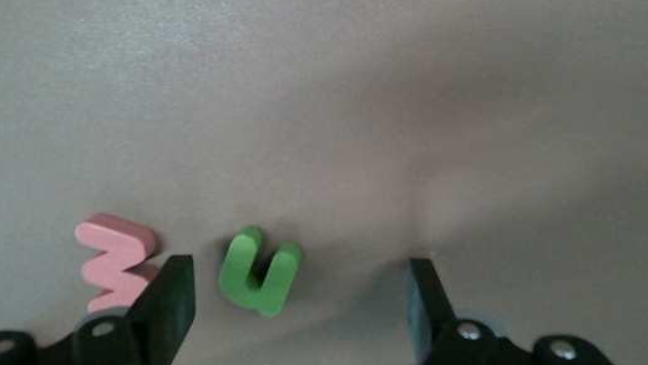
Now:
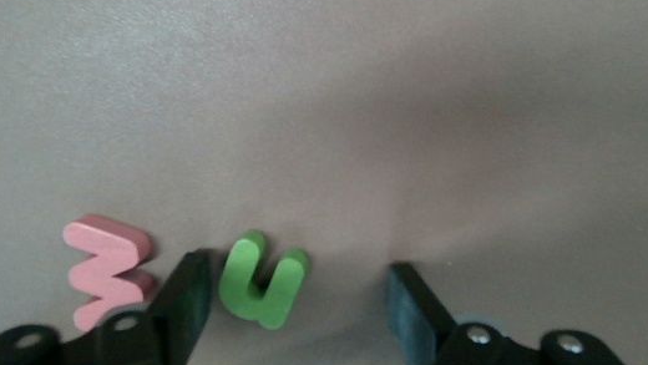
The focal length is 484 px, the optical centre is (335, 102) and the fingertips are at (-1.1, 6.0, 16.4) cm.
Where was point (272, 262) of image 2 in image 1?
[268, 255]
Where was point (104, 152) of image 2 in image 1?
[109, 157]
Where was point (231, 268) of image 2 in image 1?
[230, 261]
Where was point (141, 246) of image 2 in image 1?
[147, 242]
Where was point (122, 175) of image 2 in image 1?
[128, 177]
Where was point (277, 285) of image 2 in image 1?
[273, 277]
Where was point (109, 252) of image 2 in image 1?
[118, 249]
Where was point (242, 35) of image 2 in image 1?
[234, 46]
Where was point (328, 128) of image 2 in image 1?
[318, 131]
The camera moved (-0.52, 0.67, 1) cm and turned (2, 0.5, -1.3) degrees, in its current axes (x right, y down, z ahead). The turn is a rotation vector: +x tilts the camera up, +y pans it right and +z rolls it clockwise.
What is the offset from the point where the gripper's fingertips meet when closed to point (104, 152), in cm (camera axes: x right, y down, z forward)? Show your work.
In image 1: (109, 157)
Lens distortion: small
Corrected for the turn = (109, 157) rotated by (-2, -0.5, 1.3) degrees = (101, 169)
Parallax in y = 169 − 152 = 17 px
Pixels from centre = 169 − 102 = 67 px
Depth = (focal length × move down − pixels from centre × move ahead) ÷ parallax = (484 × 0.67 − 67 × 1) ÷ 17 = (324.28 − 67) ÷ 17 = 257.28 ÷ 17 = 15.1 cm
Right of the camera = (x − centre x) × depth ÷ focal length = (104 − 335) × 15.1 ÷ 484 = -7.2 cm
Down from the camera = (y − centre y) × depth ÷ focal length = (152 − 102) × 15.1 ÷ 484 = 1.6 cm
From the fingertips = (right, down, depth) − fingertips = (-7.2, 1.6, 15.1) − (-1.1, 6.0, 16.4) = (-6.1, -4.4, -1.3) cm
If I closed now, would that point be between the fingertips? no
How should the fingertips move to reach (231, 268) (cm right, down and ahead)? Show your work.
In image 1: (230, 261)
Lens distortion: small, but the shift is too small to rely on once the turn is undone
Depth by eye ≈ 14.6 cm
Right of the camera = (x − centre x) × depth ÷ focal length = (231 − 335) × 14.6 ÷ 484 = -3.1 cm
Down from the camera = (y − centre y) × depth ÷ focal length = (268 − 102) × 14.6 ÷ 484 = 5.0 cm
From the fingertips = (right, down, depth) − fingertips = (-3.1, 5.0, 14.6) − (-1.1, 6.0, 16.4) = (-2.0, -1.0, -1.8) cm
If I closed now, would that point be between the fingertips? maybe
